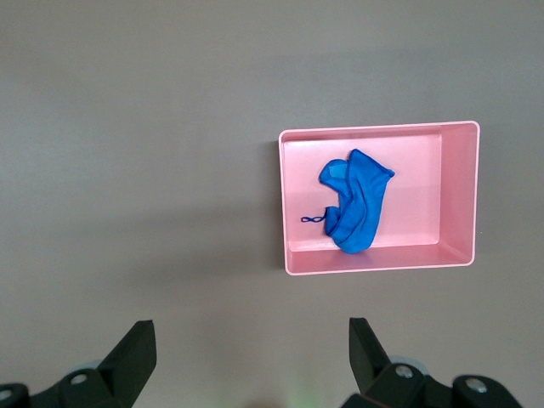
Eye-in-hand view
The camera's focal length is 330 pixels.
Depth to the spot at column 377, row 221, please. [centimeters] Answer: 61.4 centimeters
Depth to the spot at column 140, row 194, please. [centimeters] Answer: 63.1 centimeters
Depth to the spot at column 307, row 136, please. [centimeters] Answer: 59.2 centimeters
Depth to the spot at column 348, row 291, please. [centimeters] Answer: 65.9 centimeters
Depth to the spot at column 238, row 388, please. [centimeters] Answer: 69.4 centimeters
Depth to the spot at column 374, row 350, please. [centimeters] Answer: 11.9 centimeters
